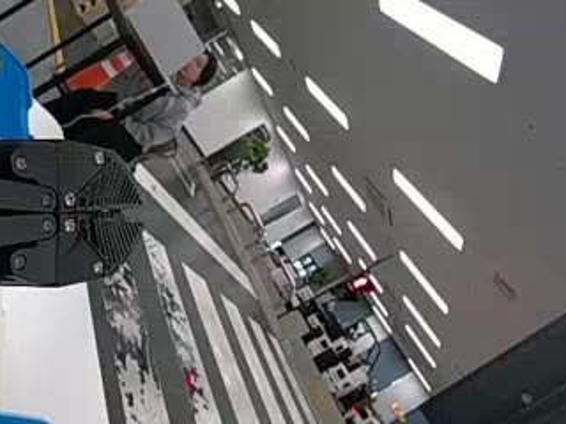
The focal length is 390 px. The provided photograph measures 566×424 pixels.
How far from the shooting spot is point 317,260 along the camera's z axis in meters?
9.140

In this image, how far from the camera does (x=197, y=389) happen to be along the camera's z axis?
2.620 metres

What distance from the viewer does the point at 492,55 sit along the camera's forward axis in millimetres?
2309

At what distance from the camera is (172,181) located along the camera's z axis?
19.125 ft

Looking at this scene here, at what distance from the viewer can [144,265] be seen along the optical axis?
115.72 inches

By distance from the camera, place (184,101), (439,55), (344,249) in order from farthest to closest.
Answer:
(344,249) > (439,55) > (184,101)

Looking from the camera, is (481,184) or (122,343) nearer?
(122,343)

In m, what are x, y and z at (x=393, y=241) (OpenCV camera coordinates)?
(1.889, 0.501, 6.686)

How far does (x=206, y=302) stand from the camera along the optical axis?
12.880 feet

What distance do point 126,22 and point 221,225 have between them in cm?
604.3

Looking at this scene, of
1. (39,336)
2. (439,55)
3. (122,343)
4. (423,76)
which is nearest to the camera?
(39,336)

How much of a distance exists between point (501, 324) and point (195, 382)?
12.113ft

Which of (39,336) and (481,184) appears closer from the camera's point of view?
(39,336)

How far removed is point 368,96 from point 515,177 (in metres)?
2.066

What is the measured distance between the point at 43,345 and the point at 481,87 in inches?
116.95

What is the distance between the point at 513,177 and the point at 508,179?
0.061 metres

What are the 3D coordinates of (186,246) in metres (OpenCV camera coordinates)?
(-1.120, 0.399, 4.409)

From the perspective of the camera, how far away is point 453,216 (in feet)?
13.636

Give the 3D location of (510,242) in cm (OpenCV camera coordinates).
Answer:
(198.9, 27.1, 344.1)

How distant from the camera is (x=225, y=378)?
324.7 centimetres

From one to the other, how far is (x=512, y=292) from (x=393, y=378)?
727.8 cm

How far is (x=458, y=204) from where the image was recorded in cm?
390.1

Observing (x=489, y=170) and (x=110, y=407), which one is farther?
(x=489, y=170)
